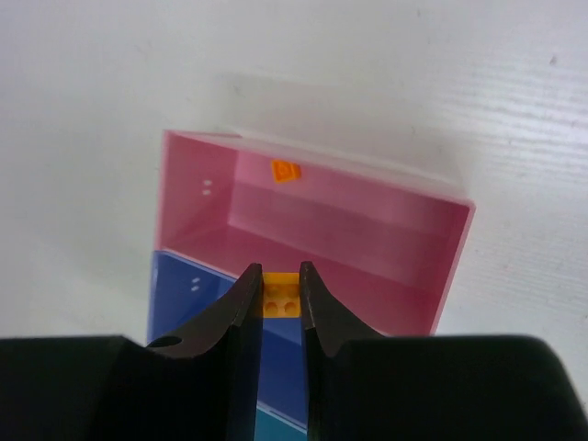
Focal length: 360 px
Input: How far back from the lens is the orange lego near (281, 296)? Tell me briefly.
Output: About 13.2 cm from the camera.
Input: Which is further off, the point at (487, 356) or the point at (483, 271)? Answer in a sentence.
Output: The point at (483, 271), it's more distant.
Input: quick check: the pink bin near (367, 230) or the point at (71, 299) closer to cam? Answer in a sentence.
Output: The closer one is the pink bin near (367, 230).
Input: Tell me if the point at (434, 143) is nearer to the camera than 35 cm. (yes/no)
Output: Yes
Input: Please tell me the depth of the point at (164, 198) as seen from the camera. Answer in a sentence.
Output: The camera is 21.5 cm from the point at (164, 198).
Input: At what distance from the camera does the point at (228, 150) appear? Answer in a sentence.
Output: It's roughly 25.7 cm from the lens.
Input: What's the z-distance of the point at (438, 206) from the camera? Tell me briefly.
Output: About 21.9 cm from the camera.
